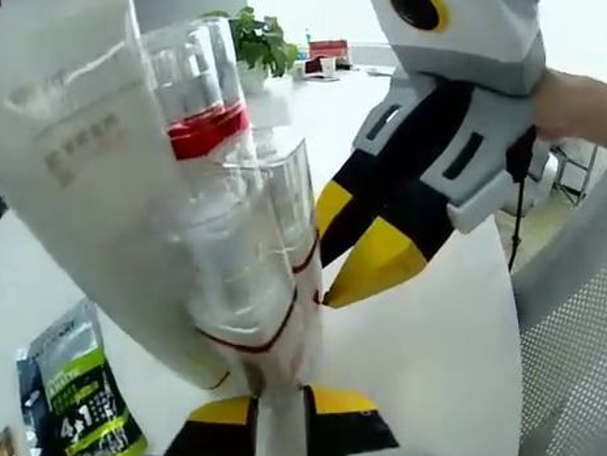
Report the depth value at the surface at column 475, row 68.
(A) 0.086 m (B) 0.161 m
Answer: A
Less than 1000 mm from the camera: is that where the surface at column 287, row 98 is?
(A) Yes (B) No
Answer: A
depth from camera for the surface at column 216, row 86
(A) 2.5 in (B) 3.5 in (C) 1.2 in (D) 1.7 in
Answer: B
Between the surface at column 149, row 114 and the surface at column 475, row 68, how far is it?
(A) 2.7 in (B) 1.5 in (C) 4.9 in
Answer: C
